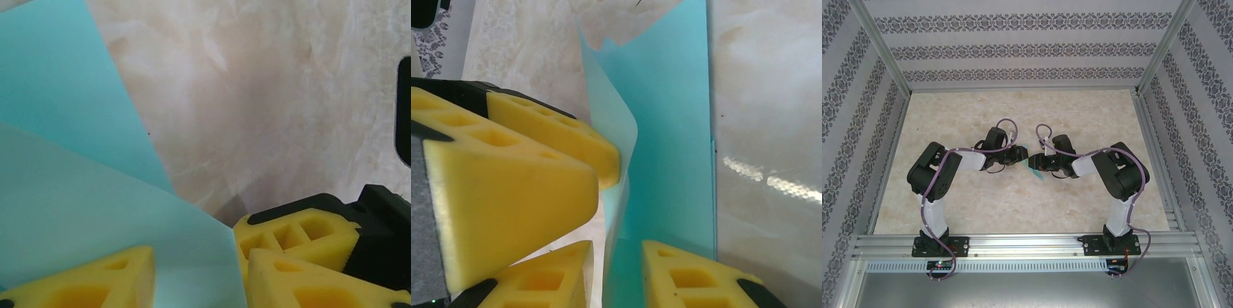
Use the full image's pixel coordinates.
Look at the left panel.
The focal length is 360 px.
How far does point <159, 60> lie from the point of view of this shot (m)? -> 0.12
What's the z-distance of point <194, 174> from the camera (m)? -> 0.13
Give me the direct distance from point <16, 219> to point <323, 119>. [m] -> 0.19
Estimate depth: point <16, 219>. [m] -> 0.07
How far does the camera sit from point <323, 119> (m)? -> 0.23
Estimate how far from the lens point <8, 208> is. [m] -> 0.07
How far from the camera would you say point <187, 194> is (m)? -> 0.13
